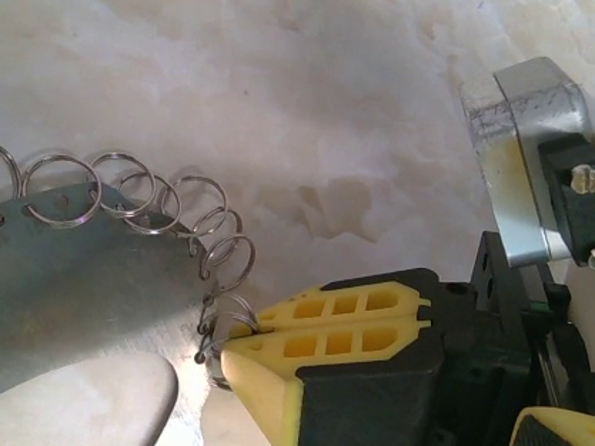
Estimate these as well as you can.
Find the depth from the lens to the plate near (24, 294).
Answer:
I'd say 157 mm.
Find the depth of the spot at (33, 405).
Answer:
I'd say 156 mm.
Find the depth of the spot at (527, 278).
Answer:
I'd say 180 mm.
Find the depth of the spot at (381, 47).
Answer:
I'd say 263 mm.
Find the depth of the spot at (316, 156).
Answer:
I'd say 233 mm.
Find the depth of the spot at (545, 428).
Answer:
I'd say 90 mm.
